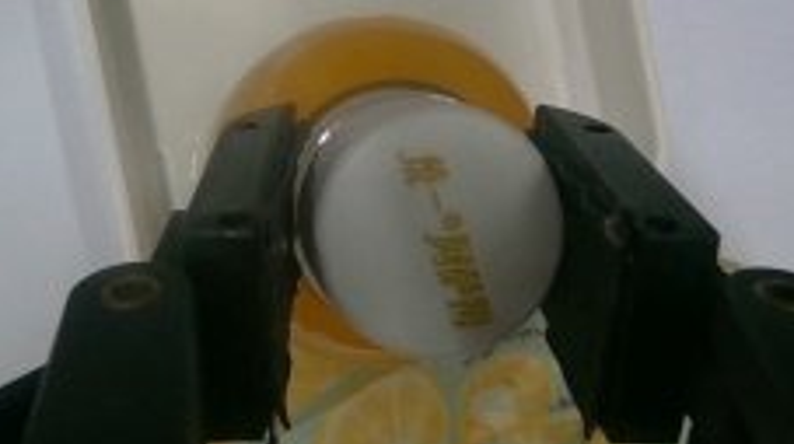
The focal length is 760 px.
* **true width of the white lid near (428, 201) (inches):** 1.2
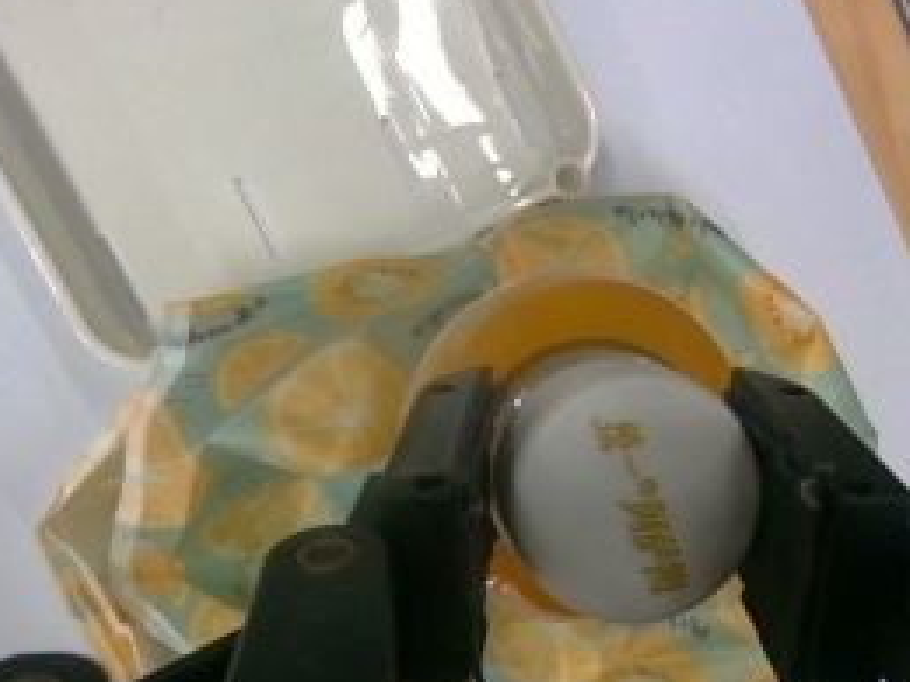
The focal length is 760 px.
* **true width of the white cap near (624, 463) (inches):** 1.2
